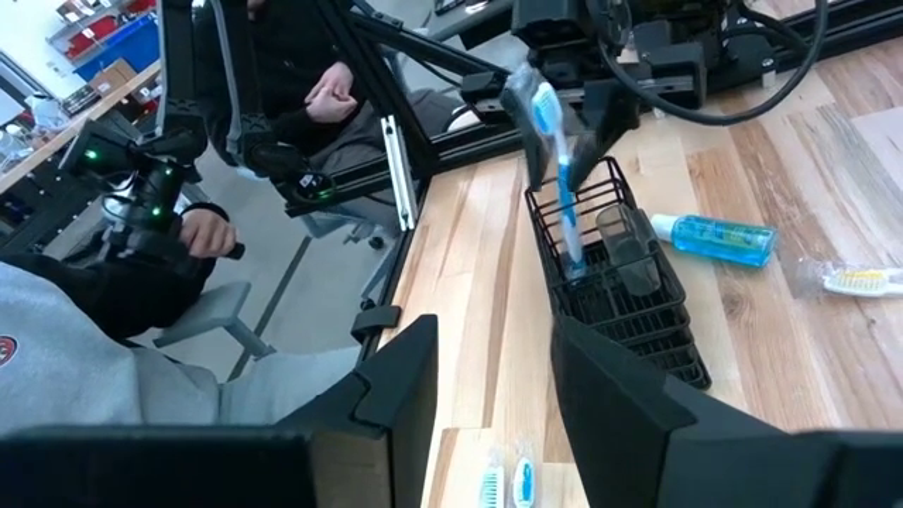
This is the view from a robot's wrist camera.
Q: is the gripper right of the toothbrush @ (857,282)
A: No.
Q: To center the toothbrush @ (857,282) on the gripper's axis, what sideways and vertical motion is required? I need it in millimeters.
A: Right 254 millimeters; down 65 millimeters.
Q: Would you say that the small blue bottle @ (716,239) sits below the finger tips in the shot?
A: No.
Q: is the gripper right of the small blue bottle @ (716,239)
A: No.
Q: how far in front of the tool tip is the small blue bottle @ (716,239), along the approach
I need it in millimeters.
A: Approx. 244 millimeters.
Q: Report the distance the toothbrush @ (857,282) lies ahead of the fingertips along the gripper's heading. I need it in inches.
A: Approx. 6.9 inches.
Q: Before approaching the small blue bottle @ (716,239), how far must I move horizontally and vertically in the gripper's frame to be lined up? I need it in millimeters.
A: Right 196 millimeters; down 57 millimeters.
